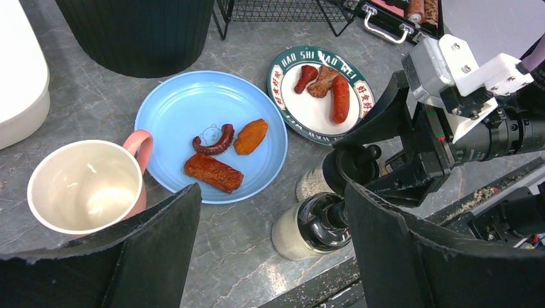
**Is the gripper's right side, from the camera's view, the side facing the mug?**
no

**To tap the mug on the edge farthest from the gripper, which edge should the gripper aim for, right or left as seen by the camera?**
left

